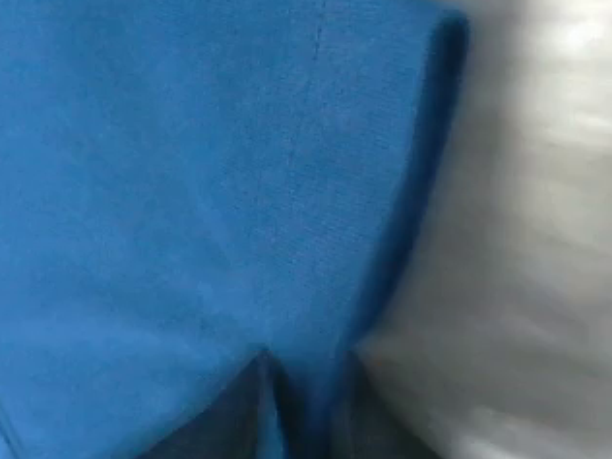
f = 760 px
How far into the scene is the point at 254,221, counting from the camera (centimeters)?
roughly 14.2 cm
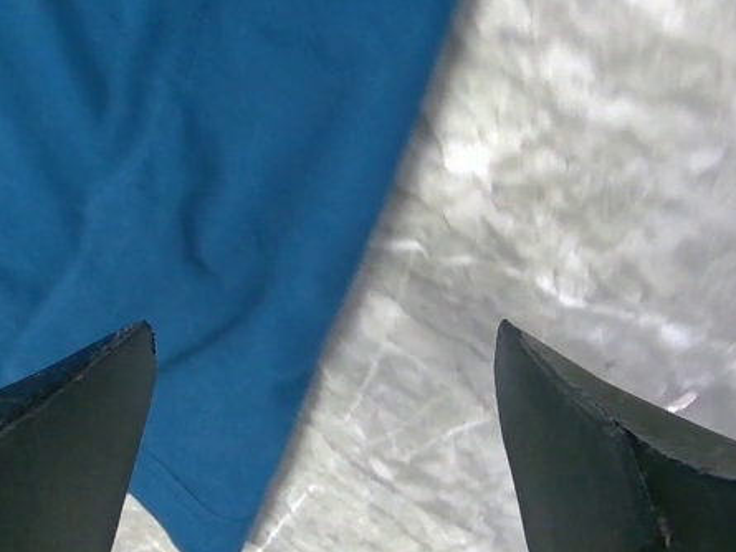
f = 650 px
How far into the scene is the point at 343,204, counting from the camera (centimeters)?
roughly 18.1 cm
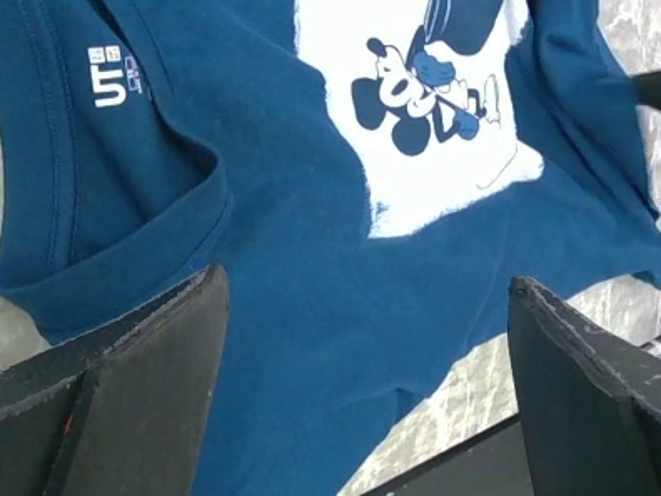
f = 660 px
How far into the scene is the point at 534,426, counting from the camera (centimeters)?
roughly 12.0 cm
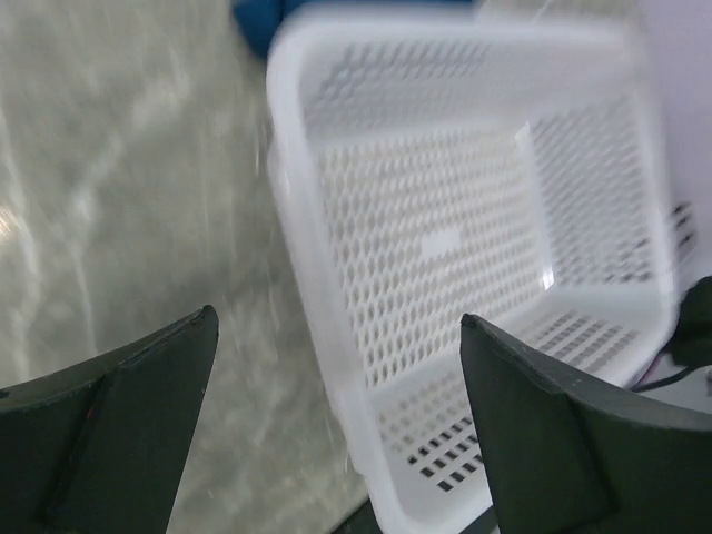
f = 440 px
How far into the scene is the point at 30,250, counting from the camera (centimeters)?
roughly 22.1 cm
